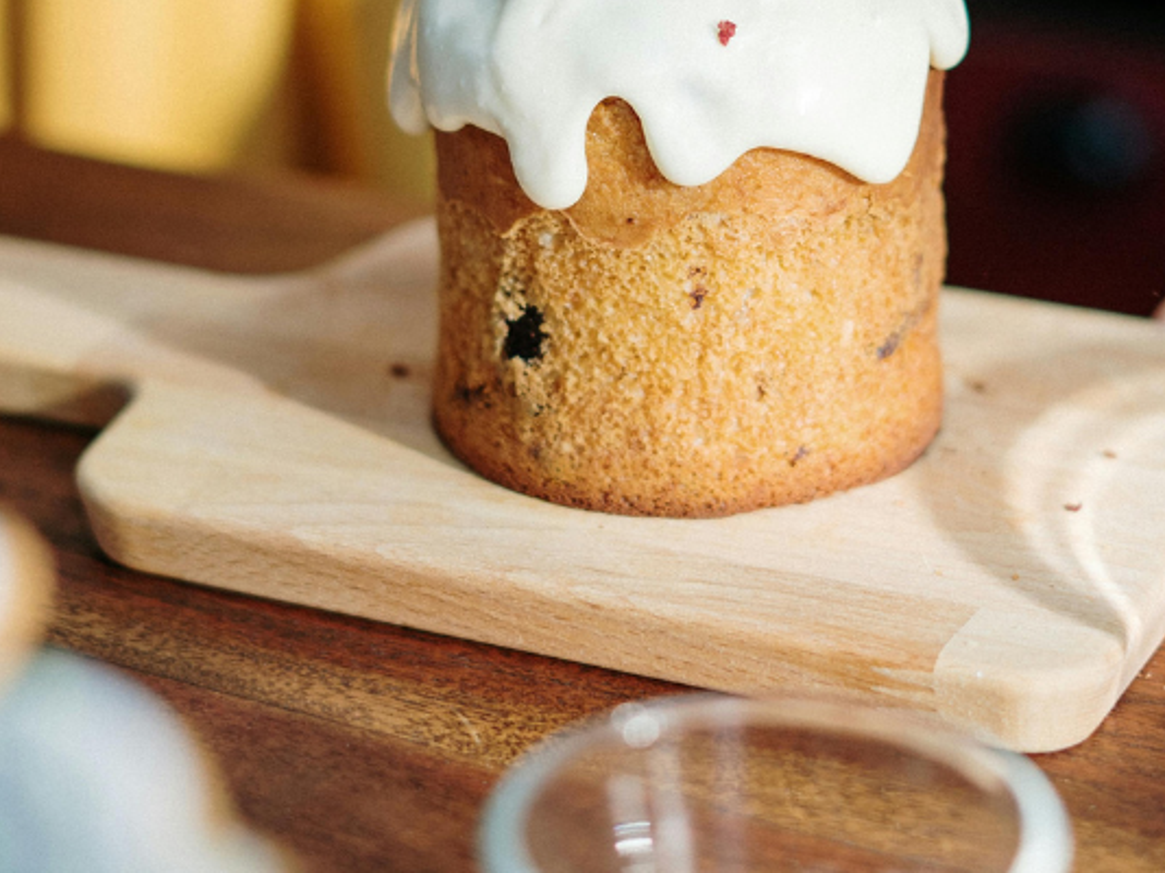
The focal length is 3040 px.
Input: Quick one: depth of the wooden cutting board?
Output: The wooden cutting board is at a depth of 54.2 centimeters.
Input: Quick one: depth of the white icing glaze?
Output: The white icing glaze is at a depth of 55.1 centimeters.
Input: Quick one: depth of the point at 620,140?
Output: The point at 620,140 is at a depth of 55.9 centimeters.
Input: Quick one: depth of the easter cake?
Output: The easter cake is at a depth of 55.5 centimeters.
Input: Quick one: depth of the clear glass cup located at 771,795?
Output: The clear glass cup located at 771,795 is at a depth of 44.9 centimeters.
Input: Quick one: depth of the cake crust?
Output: The cake crust is at a depth of 57.3 centimeters.
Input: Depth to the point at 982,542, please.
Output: The point at 982,542 appears at a camera distance of 56.4 centimeters.
